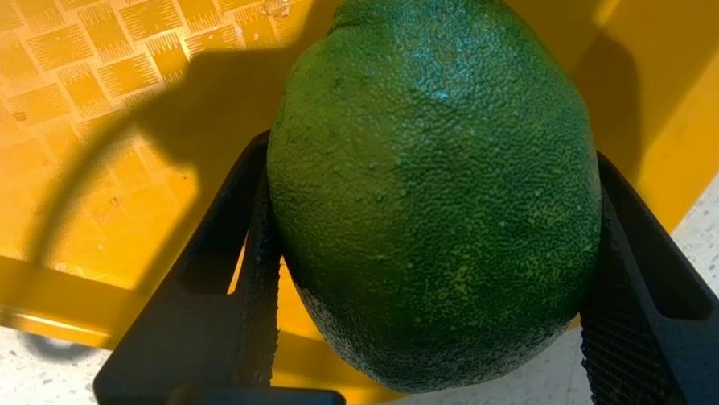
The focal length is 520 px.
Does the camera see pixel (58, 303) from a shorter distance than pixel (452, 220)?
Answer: no
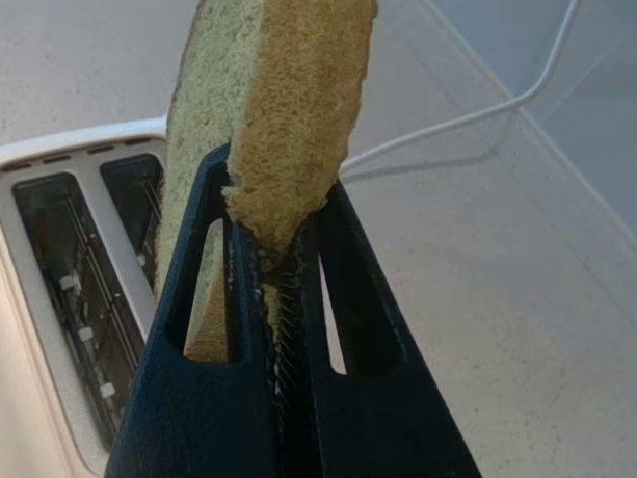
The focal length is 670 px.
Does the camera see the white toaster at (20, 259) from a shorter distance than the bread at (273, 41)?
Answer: no
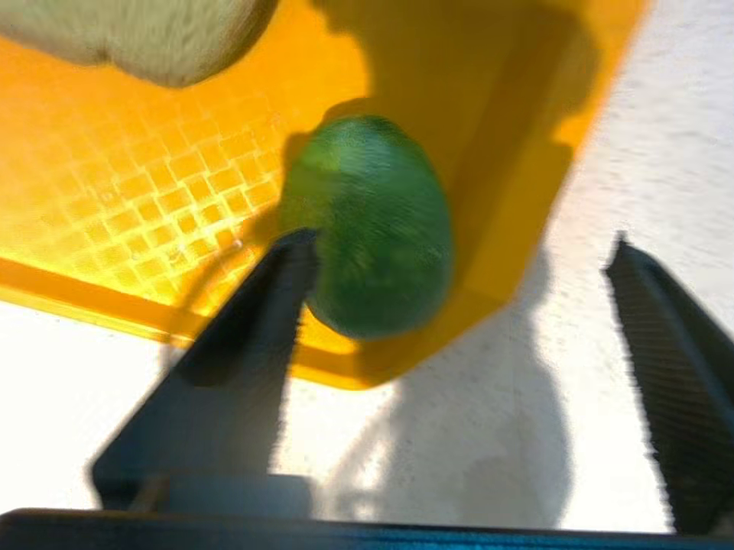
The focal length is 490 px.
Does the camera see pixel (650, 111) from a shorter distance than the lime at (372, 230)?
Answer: no
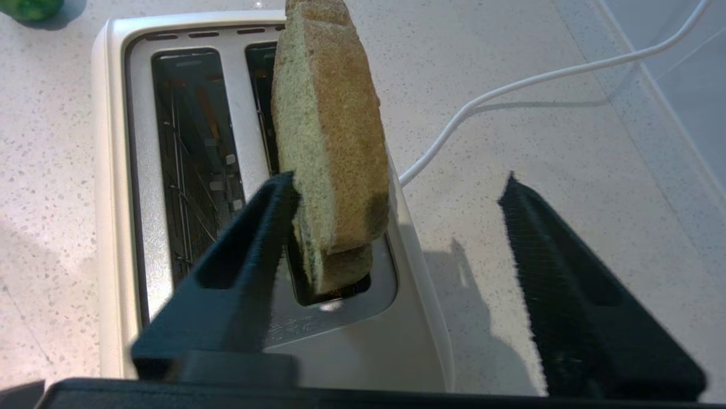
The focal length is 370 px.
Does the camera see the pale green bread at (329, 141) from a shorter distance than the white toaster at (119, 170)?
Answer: yes
